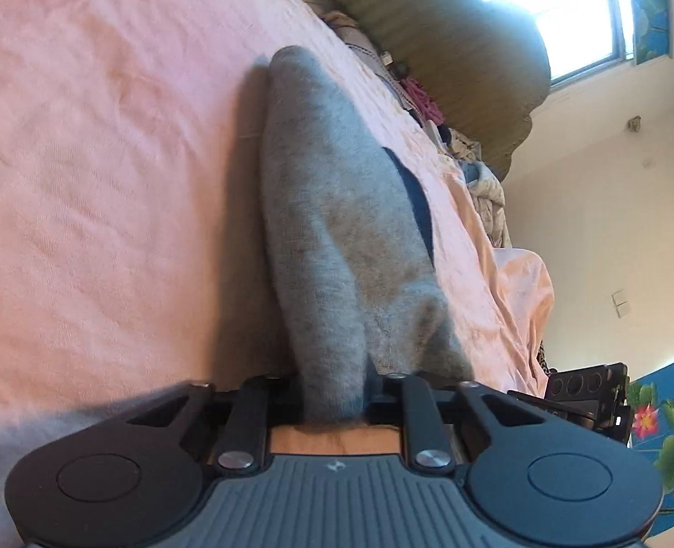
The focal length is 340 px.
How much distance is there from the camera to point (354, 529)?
0.138ft

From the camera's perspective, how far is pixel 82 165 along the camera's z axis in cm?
7.4

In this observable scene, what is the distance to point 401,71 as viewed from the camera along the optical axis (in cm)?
130.3

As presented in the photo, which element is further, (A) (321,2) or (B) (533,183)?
(B) (533,183)

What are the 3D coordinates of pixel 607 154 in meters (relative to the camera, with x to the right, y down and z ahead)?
(1.931, -0.869, 1.715)

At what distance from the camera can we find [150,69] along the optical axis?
0.11 meters

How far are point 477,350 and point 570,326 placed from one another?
2.00 m

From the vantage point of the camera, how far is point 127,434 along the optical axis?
0.194ft

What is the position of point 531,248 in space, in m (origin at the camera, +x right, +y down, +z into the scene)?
(1.335, -0.181, 2.035)

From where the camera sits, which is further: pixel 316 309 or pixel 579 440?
pixel 316 309

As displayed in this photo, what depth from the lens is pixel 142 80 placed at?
0.10 metres

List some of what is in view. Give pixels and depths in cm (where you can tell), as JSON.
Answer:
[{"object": "folded grey knit sweater", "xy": [340, 232]}, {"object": "pink bedspread", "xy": [93, 183], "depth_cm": 7.8}, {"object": "padded headboard", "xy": [453, 57], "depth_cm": 124.7}]

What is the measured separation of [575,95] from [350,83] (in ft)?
6.52

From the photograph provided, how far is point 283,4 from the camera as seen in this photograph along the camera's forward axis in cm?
31.4

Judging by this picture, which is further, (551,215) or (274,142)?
(551,215)

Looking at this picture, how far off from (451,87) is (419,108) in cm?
34.1

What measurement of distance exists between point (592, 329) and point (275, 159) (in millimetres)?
2321

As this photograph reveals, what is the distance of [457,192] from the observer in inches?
27.10
